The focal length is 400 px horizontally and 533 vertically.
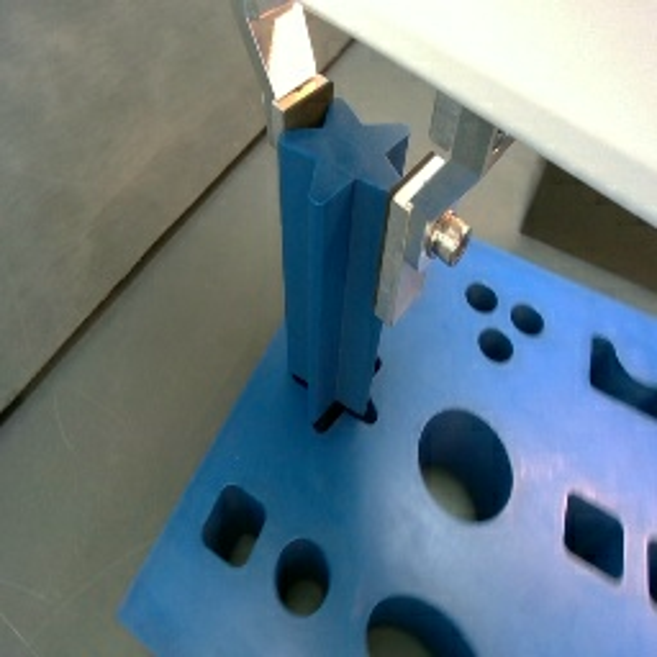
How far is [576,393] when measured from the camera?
20.4 cm

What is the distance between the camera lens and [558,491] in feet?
0.588

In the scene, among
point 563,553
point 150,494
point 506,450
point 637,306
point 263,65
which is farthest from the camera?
point 637,306

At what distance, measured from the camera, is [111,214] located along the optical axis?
0.298 m

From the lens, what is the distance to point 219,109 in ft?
1.204

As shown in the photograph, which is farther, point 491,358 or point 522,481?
point 491,358

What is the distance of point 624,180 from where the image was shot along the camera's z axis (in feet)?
0.212

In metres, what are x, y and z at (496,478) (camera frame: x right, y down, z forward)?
(0.087, 0.055, 0.198)

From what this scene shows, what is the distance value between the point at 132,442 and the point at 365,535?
152mm

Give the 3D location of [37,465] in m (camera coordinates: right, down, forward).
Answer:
(-0.167, 0.059, 0.234)

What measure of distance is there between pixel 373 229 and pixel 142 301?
0.229 metres

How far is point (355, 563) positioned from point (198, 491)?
0.072m

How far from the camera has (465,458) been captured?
0.718ft

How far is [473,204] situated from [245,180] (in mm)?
207

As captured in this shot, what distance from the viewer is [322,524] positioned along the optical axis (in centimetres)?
17.1

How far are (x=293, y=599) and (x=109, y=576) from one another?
0.097m

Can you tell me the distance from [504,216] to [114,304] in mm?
324

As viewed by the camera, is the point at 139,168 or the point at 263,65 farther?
the point at 139,168

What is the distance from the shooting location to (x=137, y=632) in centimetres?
15.1

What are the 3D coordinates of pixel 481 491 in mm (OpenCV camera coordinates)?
(86, 64, 214)

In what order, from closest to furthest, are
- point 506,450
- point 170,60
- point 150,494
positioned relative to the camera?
1. point 506,450
2. point 150,494
3. point 170,60

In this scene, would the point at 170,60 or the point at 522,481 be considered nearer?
the point at 522,481

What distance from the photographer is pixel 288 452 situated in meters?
0.187
